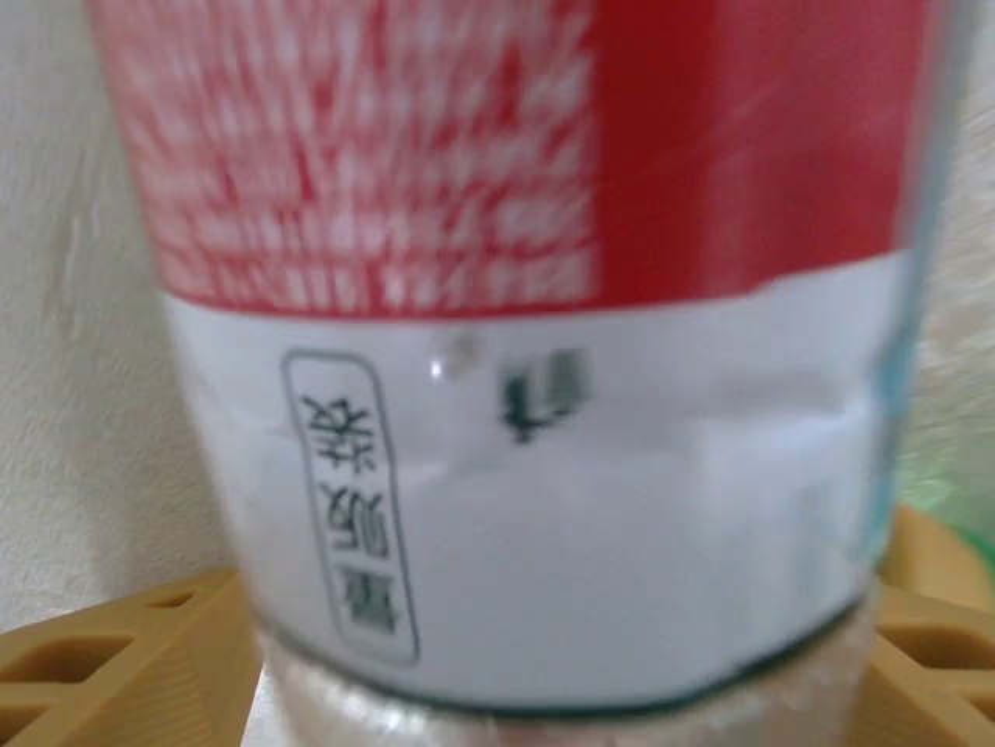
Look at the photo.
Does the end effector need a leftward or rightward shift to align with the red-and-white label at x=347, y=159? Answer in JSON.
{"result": "left"}

